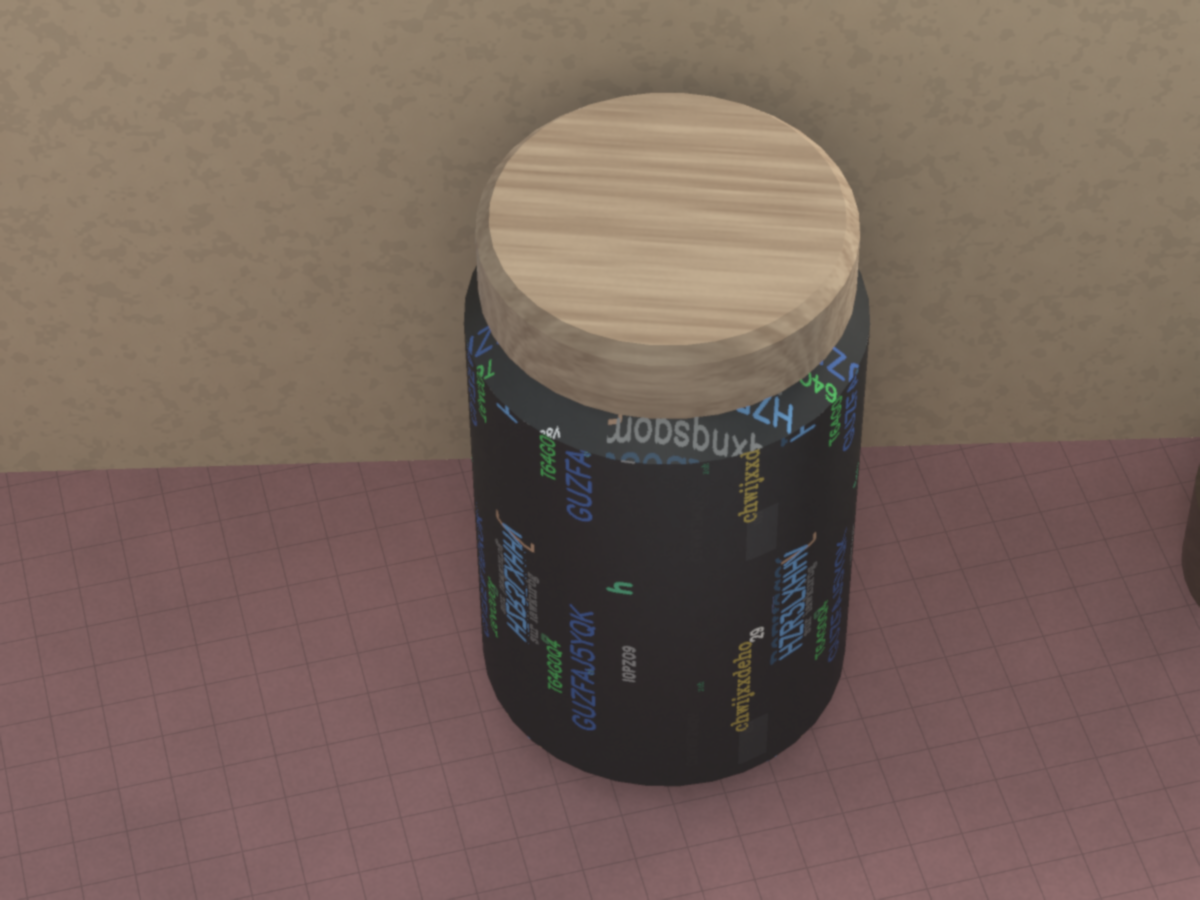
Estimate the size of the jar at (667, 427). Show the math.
Physical span ≈ 11.3 cm
Edges: (667, 93), (667, 785)
Span in the image = 785 - 93 = 692 px
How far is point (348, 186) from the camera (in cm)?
53.3
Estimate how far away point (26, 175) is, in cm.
52.8
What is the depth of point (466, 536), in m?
0.572
